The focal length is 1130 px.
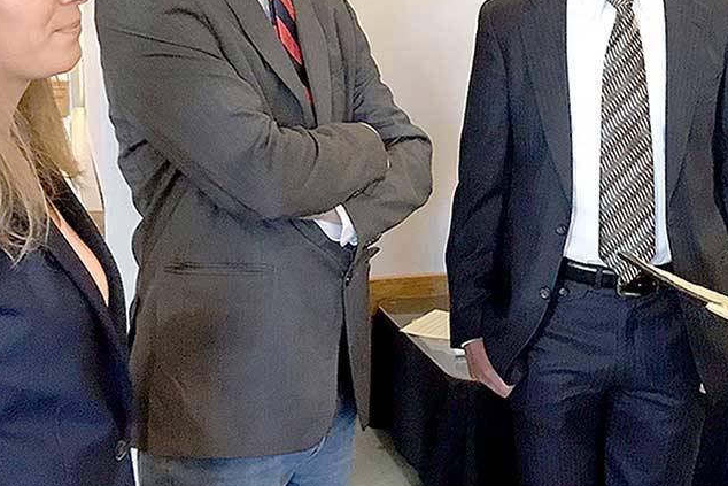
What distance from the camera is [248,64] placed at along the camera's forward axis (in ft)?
5.03

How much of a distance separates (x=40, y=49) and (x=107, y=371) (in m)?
0.32

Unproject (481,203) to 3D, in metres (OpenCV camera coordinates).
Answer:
(0.22, -0.07, 2.05)

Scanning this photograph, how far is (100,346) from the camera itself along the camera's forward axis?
3.72ft

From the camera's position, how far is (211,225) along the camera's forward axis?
1534 millimetres

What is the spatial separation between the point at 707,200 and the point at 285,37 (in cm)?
84

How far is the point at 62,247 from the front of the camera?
1093 mm

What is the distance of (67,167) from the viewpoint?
4.11 feet

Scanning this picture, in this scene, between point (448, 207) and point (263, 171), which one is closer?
point (263, 171)

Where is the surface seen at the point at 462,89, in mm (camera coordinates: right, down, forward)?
(251, -393, 2872)

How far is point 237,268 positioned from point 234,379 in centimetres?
15

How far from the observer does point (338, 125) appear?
61.4 inches

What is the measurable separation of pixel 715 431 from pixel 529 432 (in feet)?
1.90

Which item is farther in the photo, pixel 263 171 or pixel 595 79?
pixel 595 79

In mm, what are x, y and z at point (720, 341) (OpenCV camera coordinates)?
(625, 173, 1951)

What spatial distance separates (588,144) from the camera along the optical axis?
197 centimetres

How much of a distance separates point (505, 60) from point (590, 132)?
0.20 meters

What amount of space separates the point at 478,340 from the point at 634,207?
1.25 feet

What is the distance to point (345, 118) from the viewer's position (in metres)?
1.69

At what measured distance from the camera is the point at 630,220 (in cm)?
195

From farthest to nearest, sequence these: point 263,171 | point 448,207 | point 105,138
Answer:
point 448,207, point 105,138, point 263,171

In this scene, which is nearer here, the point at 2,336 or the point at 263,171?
the point at 2,336

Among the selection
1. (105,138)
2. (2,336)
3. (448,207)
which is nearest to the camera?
(2,336)
